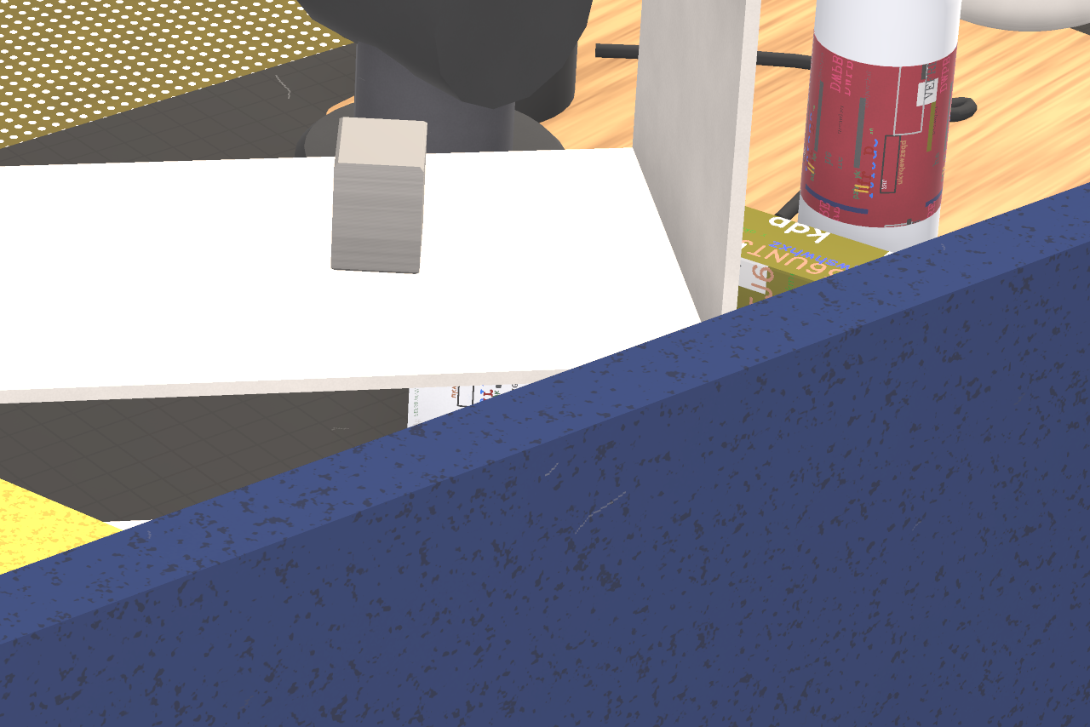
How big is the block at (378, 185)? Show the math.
Actual span ≈ 5.5 cm
Endpoints: (374, 271), (382, 119)
Span in pixels = sqrt((382 - 374)^2 + (271 - 119)^2) = 152 px
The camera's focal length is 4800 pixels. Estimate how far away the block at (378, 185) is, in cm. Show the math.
Distance from the camera = focal length * actual span / span in pixels = 4800 * 5.5 / 152 = 173.7 cm
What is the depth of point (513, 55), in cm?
200.7
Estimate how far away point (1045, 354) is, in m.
1.042
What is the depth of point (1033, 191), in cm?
214.2
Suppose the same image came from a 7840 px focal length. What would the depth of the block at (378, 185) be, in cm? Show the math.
Distance from the camera = focal length * actual span / span in pixels = 7840 * 5.5 / 152 = 283.7 cm
